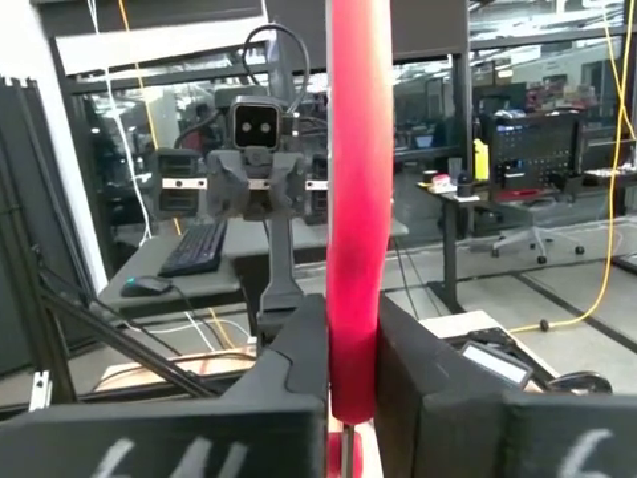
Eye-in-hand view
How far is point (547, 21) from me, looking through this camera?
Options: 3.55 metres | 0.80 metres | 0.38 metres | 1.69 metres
3.55 metres
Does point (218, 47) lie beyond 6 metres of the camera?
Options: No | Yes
No
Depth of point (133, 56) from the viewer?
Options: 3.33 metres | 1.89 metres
3.33 metres
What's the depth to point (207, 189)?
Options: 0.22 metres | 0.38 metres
0.38 metres
